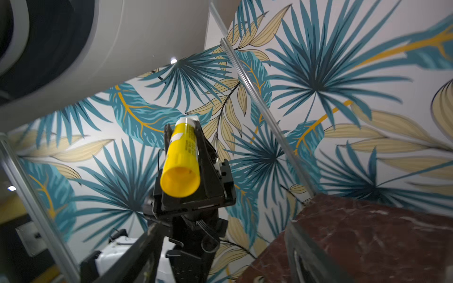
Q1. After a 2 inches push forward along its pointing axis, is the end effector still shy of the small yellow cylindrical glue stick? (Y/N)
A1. N

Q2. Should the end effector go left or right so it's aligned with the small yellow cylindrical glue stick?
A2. Left

